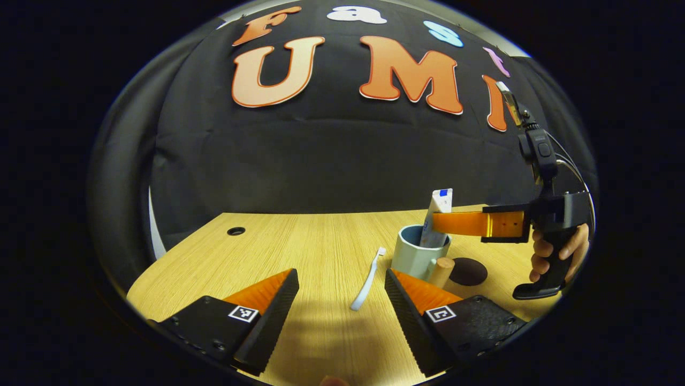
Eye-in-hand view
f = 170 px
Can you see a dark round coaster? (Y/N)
Y
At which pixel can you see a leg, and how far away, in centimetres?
no leg visible
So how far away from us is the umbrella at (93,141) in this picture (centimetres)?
no umbrella in this image
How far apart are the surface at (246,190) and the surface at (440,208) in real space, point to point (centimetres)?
around 56.6 cm
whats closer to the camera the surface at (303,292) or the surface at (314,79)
the surface at (303,292)
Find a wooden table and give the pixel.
(300,241)
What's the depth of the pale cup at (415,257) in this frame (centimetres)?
around 21.4 cm
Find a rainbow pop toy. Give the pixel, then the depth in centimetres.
not found
